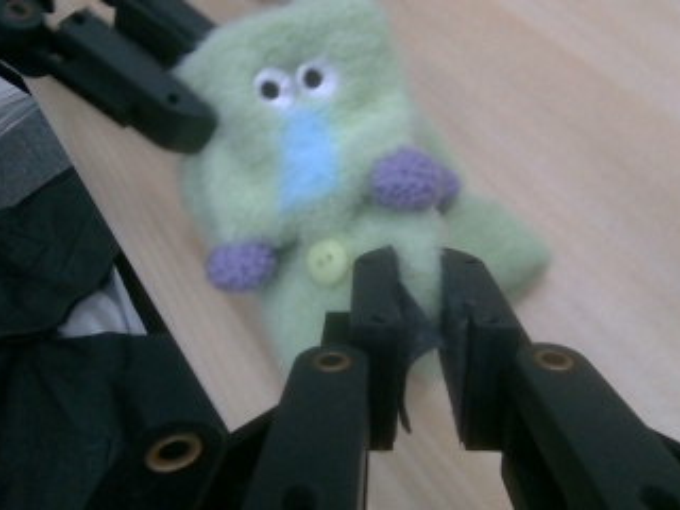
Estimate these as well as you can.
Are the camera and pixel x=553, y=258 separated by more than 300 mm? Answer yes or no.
No
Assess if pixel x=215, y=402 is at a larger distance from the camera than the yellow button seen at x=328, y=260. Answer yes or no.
Yes
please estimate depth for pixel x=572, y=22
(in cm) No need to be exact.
18 cm
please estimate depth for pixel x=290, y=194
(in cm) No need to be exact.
10 cm
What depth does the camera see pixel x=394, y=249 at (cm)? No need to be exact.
9 cm
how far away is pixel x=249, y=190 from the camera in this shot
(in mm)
101 mm
